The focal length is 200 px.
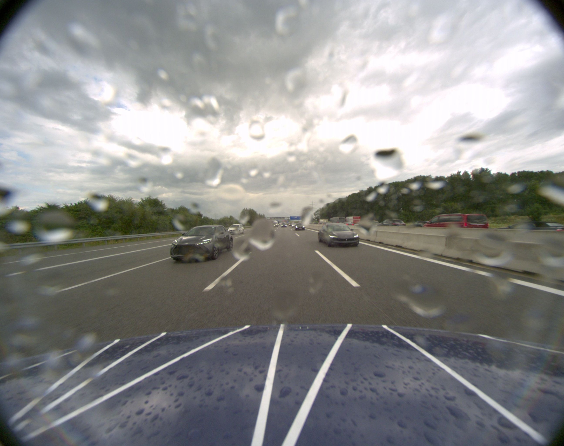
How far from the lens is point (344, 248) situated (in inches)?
464

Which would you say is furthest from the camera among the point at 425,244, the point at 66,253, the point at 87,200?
the point at 87,200

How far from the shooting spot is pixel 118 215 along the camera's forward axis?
31.5 m

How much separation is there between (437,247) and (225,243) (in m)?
9.84

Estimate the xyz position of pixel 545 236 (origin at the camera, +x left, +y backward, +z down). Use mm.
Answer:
(-11025, -8313, 460)

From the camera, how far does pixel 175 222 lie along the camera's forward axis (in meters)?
48.7

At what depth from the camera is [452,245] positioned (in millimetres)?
7704

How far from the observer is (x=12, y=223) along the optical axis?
72.4ft

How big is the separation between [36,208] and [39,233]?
9.40 meters

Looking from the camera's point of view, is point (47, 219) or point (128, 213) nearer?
point (47, 219)

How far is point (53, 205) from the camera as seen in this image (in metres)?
28.3

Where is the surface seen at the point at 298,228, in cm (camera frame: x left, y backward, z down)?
(-323, -4161, 72)

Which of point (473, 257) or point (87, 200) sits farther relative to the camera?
point (87, 200)

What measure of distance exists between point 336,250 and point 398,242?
3.61 meters

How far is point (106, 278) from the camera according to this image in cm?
654

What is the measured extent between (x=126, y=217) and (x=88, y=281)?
32655 mm

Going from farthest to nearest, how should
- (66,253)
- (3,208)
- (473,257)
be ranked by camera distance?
1. (3,208)
2. (66,253)
3. (473,257)

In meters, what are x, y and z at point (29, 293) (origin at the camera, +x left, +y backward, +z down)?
(6.81, -5.33, 1.82)

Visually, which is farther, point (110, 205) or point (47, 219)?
point (110, 205)

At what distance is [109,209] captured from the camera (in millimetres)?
31024

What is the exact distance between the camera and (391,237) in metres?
12.1

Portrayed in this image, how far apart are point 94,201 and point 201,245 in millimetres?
36988

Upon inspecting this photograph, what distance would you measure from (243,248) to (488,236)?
14026 millimetres
